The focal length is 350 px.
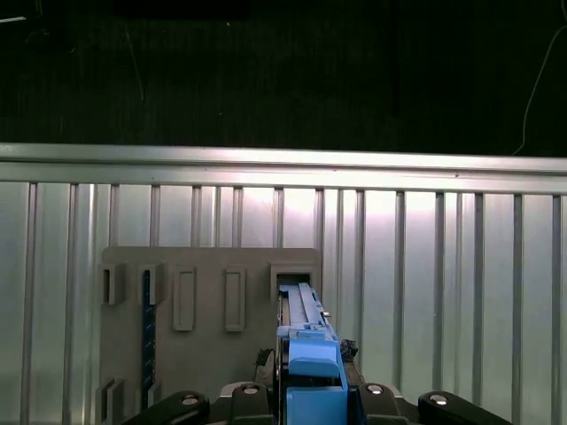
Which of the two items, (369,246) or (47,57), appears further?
(47,57)

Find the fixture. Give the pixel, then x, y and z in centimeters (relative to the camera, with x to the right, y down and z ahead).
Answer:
(203,336), at (-7.5, 11.1, 32.5)

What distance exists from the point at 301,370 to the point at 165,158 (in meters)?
0.271

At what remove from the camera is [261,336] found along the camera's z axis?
327mm

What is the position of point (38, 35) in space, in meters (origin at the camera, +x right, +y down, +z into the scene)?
(-0.812, -0.599, 1.149)

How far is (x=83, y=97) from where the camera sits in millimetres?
1150

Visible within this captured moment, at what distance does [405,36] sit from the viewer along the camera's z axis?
1166 millimetres

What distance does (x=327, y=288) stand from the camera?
0.339 meters

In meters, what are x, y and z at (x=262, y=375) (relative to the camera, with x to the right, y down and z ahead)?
(-0.008, 0.059, 0.130)

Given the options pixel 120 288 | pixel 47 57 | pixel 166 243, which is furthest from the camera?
pixel 47 57

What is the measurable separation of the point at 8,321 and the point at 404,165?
1.348 ft

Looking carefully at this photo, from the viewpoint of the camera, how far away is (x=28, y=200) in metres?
0.335

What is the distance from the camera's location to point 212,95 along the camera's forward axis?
3.778ft

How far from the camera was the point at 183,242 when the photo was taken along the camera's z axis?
0.336 metres

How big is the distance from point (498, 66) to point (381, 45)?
40.7 centimetres

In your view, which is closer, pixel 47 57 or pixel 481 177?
pixel 481 177

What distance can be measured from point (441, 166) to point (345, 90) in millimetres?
894

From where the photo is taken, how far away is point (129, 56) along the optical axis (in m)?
1.152
